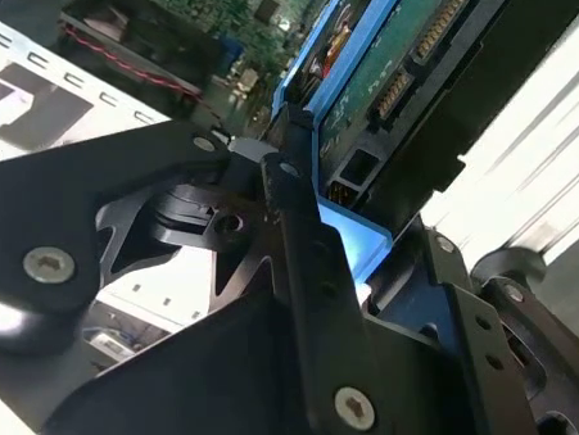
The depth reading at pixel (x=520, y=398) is 82 mm.
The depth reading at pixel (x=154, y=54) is 318 mm.
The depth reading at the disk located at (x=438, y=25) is 108 mm.
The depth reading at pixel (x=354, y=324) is 78 mm.
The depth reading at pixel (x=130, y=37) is 320 mm.
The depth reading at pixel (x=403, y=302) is 118 mm.
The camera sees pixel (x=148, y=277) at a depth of 625 mm.
